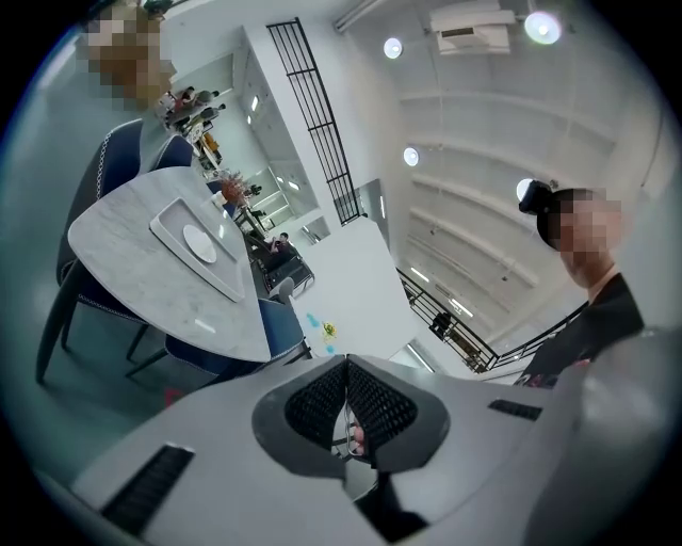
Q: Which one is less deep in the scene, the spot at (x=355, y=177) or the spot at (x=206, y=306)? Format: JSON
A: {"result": "spot at (x=206, y=306)"}
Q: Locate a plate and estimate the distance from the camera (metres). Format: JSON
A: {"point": [199, 244], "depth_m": 0.5}
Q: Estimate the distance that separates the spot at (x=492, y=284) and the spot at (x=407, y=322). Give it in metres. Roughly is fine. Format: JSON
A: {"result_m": 4.3}
